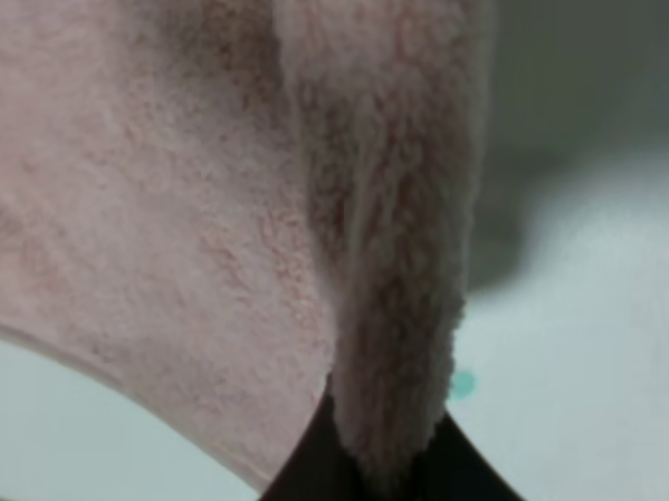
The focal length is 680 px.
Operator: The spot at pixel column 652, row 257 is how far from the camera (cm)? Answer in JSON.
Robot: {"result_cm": 13.6}
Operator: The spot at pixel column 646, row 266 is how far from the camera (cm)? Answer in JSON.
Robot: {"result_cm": 13.7}
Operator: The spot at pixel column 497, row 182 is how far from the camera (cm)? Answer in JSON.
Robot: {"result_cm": 13.8}
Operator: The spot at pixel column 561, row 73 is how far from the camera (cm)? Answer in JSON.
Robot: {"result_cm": 12.3}
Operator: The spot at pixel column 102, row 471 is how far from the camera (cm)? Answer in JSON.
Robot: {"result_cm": 23.6}
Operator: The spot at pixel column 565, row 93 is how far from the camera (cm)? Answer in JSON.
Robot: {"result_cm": 12.5}
